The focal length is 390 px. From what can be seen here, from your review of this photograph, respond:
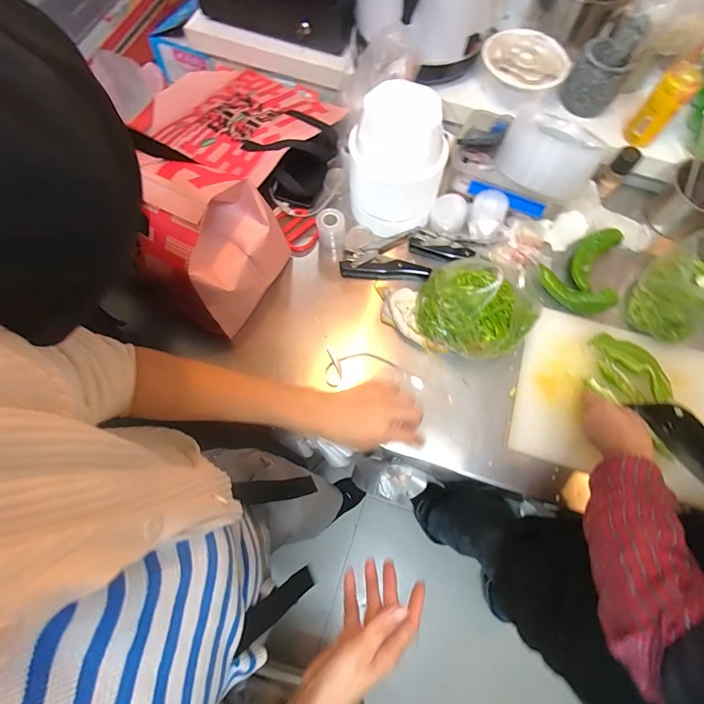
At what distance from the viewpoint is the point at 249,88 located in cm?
85.7

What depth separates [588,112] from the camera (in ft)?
2.548

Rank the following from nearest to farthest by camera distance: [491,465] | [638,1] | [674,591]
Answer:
[674,591]
[491,465]
[638,1]

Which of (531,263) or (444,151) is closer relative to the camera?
(444,151)

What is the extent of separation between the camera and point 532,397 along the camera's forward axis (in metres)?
0.633

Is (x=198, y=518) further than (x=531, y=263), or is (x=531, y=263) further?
(x=531, y=263)

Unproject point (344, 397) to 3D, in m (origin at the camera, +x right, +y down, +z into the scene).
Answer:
(-0.007, 0.049, 0.426)

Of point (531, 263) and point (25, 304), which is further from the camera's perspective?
point (531, 263)

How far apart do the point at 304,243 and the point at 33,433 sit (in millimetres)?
624

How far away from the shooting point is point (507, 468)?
2.003 ft

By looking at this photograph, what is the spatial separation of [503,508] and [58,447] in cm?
89.6

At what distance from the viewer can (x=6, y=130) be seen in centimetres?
17.7

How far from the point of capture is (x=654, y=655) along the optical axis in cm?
31.1

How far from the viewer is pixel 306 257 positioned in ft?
2.444

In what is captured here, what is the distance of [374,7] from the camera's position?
2.393ft

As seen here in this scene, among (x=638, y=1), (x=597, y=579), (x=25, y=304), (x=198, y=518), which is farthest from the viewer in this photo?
(x=638, y=1)

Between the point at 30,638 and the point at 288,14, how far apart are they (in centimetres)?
102.7

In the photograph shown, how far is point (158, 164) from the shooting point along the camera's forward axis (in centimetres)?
49.6

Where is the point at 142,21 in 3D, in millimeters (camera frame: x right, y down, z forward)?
(-1049, -1671, 1952)

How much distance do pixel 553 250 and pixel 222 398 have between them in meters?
0.683

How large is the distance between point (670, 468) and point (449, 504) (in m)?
0.546

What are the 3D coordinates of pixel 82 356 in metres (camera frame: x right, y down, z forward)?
(-0.195, 0.003, 0.295)

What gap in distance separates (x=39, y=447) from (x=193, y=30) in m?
1.050
